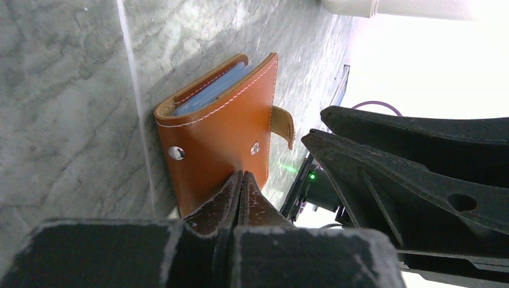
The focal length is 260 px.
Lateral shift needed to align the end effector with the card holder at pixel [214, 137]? left 1.1 cm
